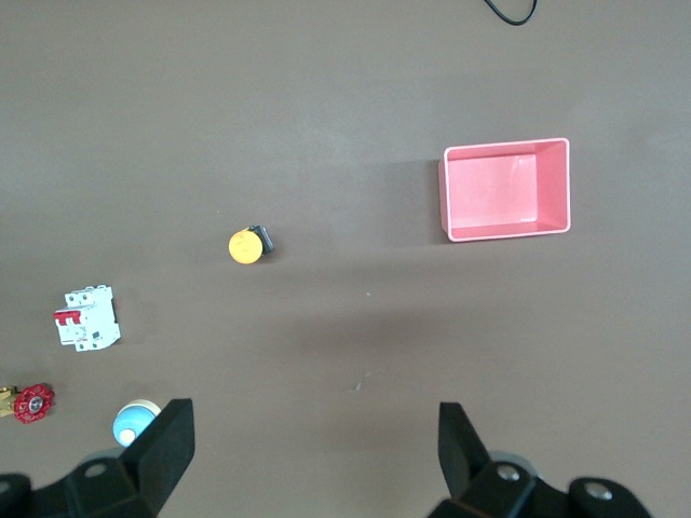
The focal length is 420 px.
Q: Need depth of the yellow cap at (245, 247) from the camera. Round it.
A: 48cm.
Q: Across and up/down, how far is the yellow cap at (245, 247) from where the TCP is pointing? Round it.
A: 10cm left / 4cm up.
